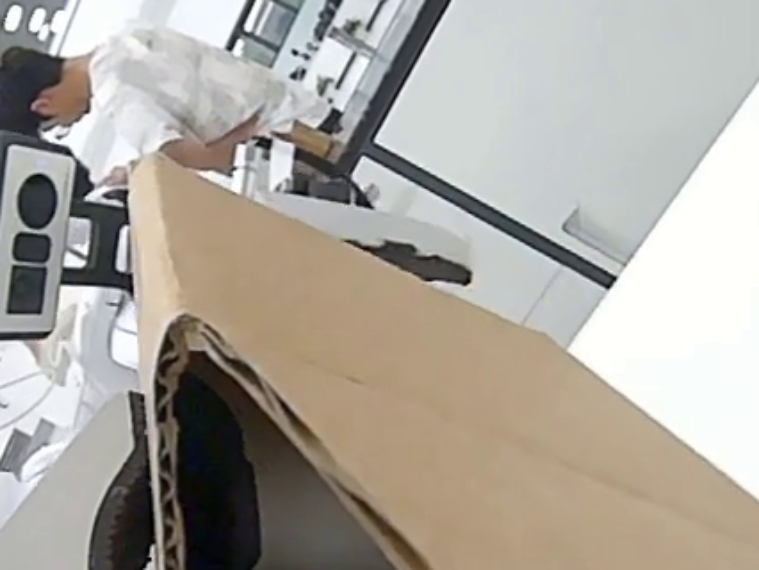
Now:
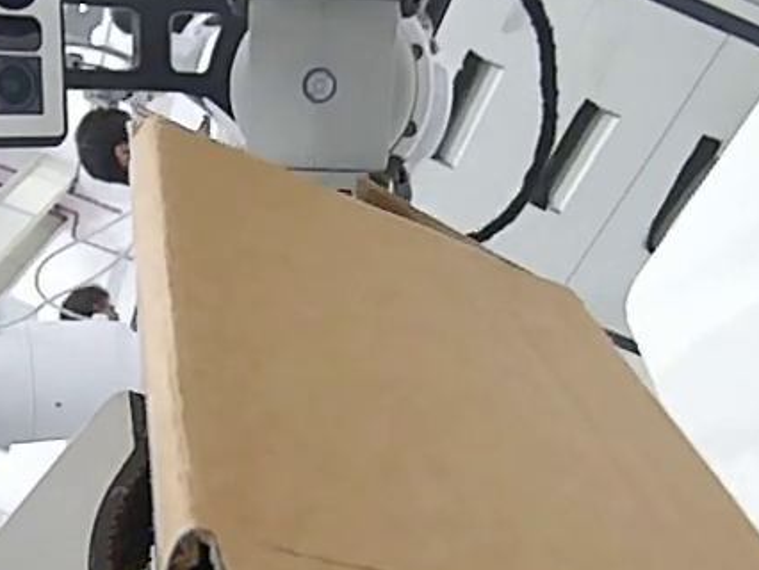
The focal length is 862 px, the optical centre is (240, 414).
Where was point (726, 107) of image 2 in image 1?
[561, 323]
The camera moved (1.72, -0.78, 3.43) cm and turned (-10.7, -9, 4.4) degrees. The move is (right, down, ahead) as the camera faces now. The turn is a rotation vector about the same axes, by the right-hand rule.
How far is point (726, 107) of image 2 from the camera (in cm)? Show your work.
In image 1: (561, 323)
Lens distortion: too large to triangulate
Estimated depth ~ 86.0 cm
